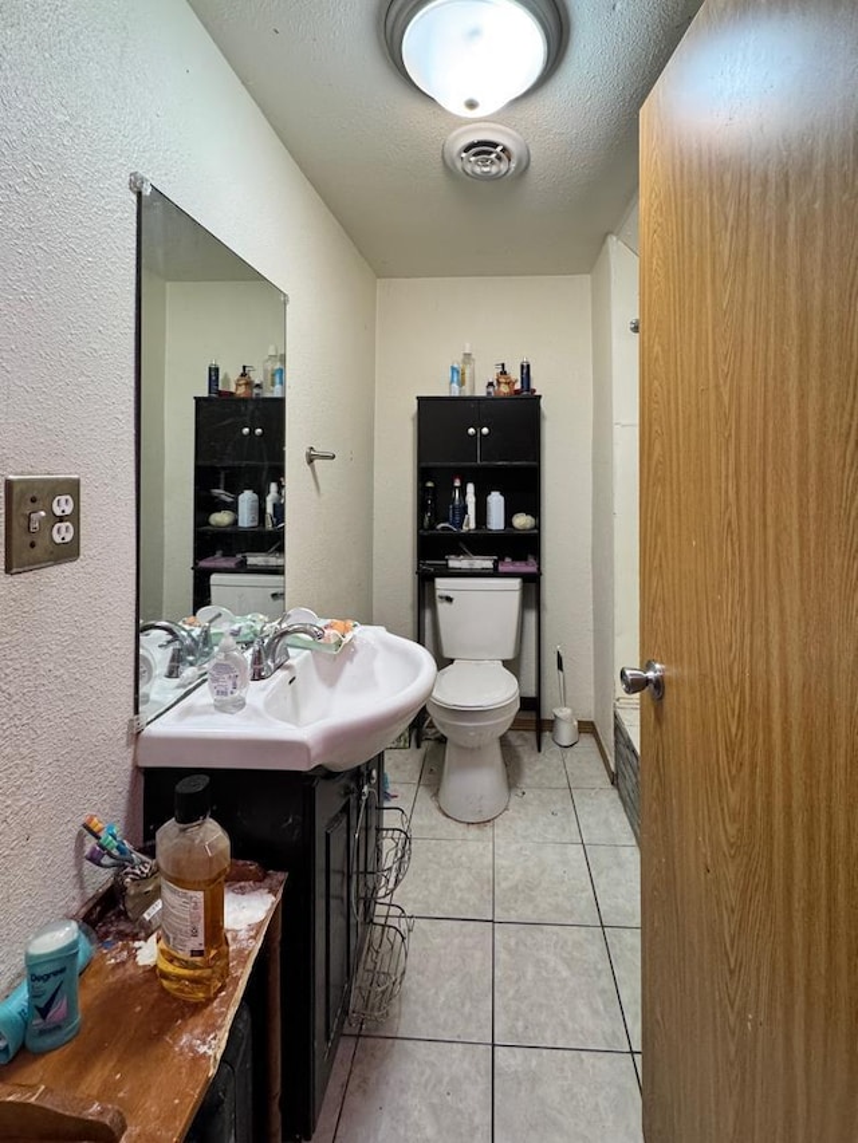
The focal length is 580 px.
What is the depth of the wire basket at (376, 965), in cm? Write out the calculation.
Opposite edges: (393, 902), (364, 1028)
Actual size ≈ 34.3 cm
Size in the image = √((393 − 364)² + (1028 − 902)²) = 129 px
Depth = focal length × actual size ÷ size in the image = 580 × 34.3 ÷ 129 = 154.2 cm
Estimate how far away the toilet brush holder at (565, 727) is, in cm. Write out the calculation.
Opposite edges: (565, 706), (565, 748)
Actual size ≈ 20.2 cm
Size in the image = 748 − 706 = 42 px
Depth = focal length × actual size ÷ size in the image = 580 × 20.2 ÷ 42 = 279.0 cm
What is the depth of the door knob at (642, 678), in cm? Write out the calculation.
Opposite edges: (619, 680), (664, 680)
Actual size ≈ 7.8 cm
Size in the image = 664 − 619 = 45 px
Depth = focal length × actual size ÷ size in the image = 580 × 7.8 ÷ 45 = 100.5 cm
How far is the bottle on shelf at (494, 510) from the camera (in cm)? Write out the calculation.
Opposite edges: (495, 490), (495, 531)
Actual size ≈ 19.5 cm
Size in the image = 531 − 490 = 41 px
Depth = focal length × actual size ÷ size in the image = 580 × 19.5 ÷ 41 = 275.9 cm
